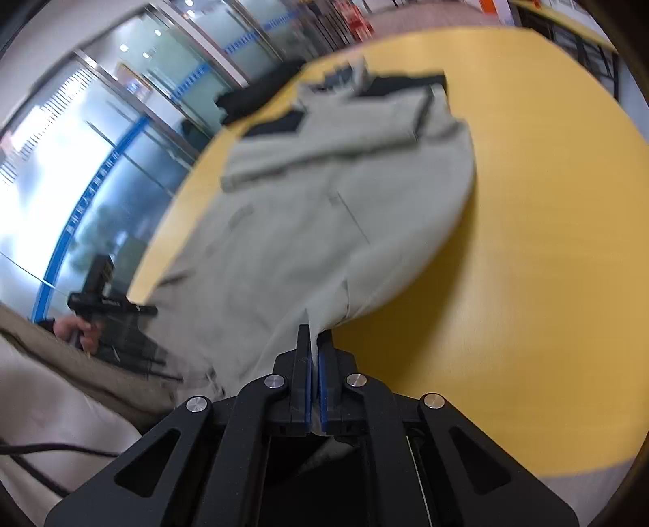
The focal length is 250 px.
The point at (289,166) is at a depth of thirty-one centimetres.
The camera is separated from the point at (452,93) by twenty-two centimetres.
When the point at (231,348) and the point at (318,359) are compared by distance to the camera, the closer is the point at (318,359).
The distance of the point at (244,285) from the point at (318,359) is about seventeen centimetres.
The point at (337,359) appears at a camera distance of nine centimetres.
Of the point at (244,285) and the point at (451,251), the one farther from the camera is the point at (244,285).
